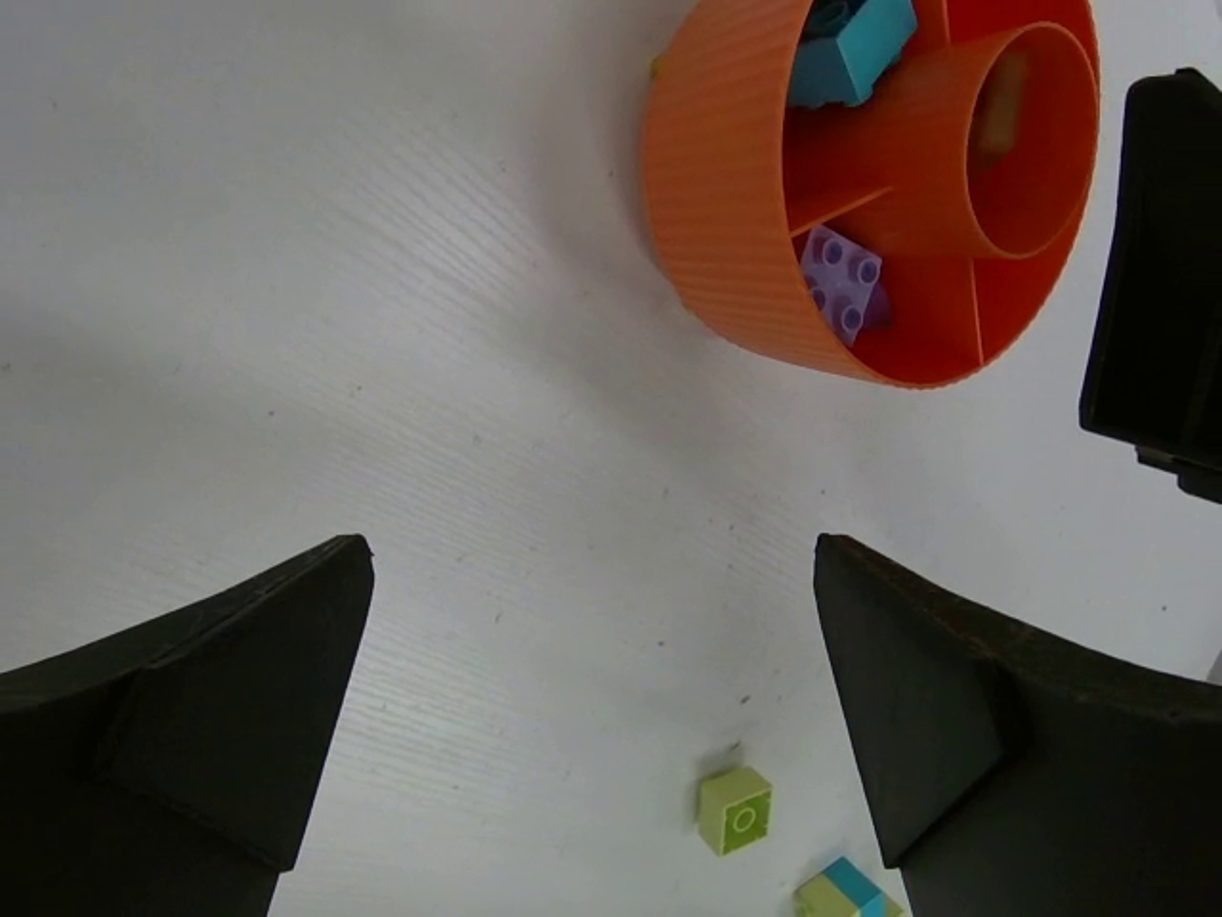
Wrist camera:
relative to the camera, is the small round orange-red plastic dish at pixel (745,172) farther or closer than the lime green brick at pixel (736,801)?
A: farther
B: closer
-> B: closer
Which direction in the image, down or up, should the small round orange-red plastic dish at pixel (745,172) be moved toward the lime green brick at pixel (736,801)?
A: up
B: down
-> B: down
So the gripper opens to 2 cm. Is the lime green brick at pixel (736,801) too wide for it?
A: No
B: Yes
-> B: Yes
